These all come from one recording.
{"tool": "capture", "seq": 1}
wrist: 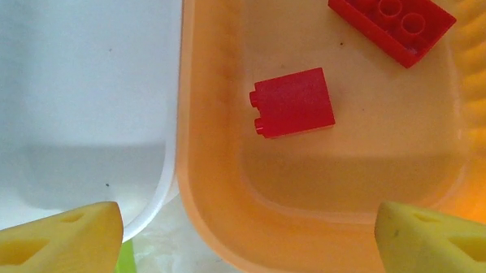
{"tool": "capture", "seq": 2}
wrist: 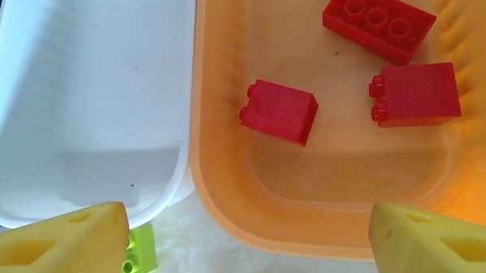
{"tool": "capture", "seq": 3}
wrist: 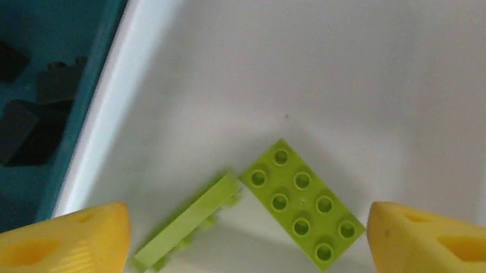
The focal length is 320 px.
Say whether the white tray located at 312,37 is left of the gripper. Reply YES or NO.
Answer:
NO
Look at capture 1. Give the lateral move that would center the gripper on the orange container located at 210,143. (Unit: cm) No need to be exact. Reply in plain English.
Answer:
For the orange container located at 210,143: 2 cm to the left.
